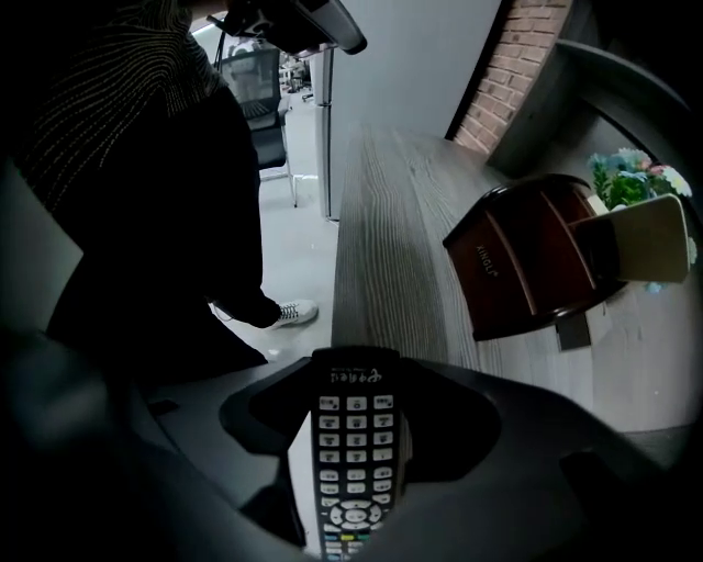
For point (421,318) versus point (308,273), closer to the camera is point (421,318).
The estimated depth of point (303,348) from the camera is 85.2 cm.
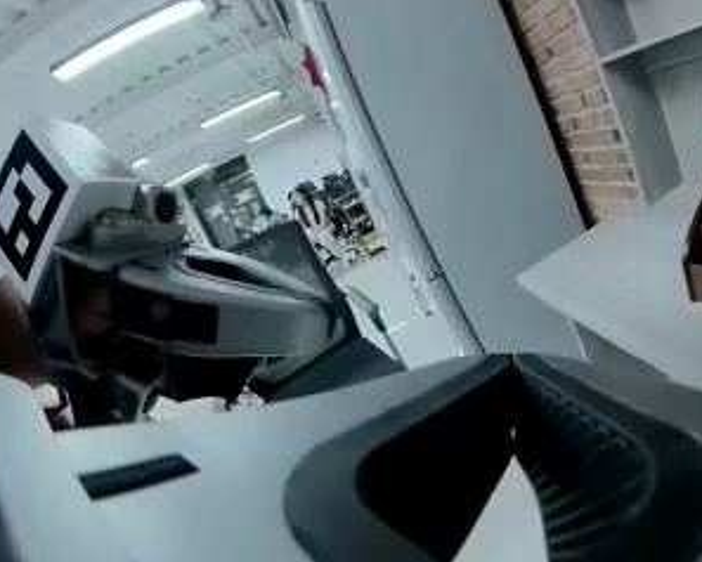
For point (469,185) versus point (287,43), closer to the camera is point (469,185).
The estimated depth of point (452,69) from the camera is 84.6 cm.
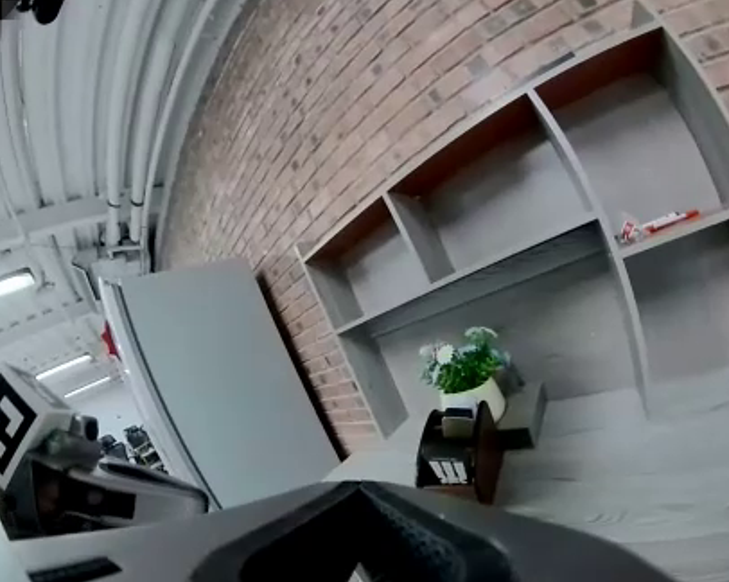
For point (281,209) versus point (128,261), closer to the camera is point (281,209).
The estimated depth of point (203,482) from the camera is 62.8 cm.
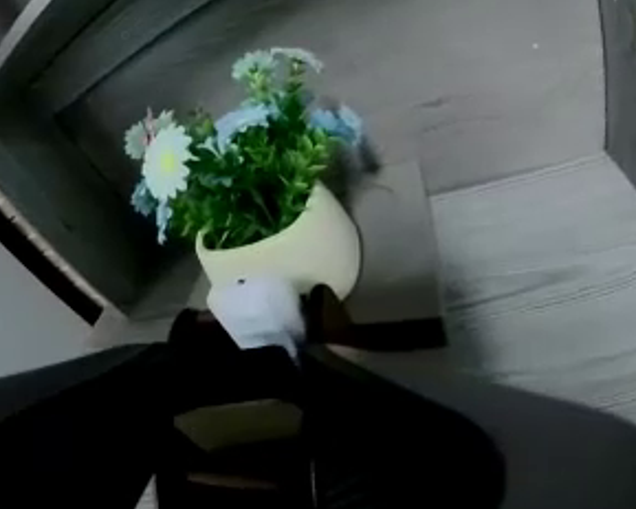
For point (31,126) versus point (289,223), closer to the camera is point (289,223).
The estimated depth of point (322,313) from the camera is 17.4 cm.
